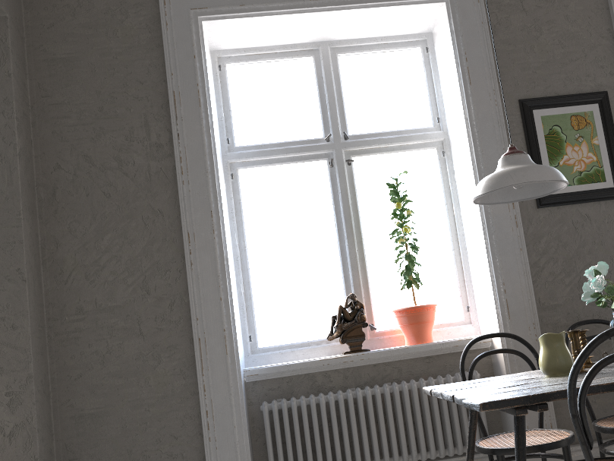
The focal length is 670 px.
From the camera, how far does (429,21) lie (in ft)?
13.0

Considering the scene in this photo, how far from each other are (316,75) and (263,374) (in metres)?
1.79

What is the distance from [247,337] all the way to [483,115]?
178 centimetres

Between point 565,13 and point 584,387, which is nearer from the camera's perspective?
point 584,387

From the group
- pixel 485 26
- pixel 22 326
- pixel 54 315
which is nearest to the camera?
pixel 22 326

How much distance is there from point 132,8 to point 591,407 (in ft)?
10.2

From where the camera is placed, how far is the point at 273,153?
395cm

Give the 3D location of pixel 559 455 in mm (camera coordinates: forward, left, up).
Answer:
(2948, -1146, -1021)

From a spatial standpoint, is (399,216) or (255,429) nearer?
(255,429)

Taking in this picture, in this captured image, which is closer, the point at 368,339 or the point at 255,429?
the point at 255,429

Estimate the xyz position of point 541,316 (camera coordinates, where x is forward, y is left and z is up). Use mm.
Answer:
(3454, -1237, -453)

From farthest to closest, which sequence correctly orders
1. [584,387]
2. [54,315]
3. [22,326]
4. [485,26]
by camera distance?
1. [485,26]
2. [54,315]
3. [22,326]
4. [584,387]

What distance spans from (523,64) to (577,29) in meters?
0.39

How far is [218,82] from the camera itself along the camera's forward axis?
402cm

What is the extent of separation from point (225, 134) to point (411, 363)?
169cm

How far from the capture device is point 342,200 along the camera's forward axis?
154 inches

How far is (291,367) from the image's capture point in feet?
11.6

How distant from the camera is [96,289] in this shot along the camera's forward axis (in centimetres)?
343

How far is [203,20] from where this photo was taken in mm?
3691

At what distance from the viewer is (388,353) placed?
356 cm

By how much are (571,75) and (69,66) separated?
8.92ft

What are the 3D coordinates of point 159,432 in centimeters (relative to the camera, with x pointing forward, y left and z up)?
(332, 71, -98)

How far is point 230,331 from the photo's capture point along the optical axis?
3387 millimetres
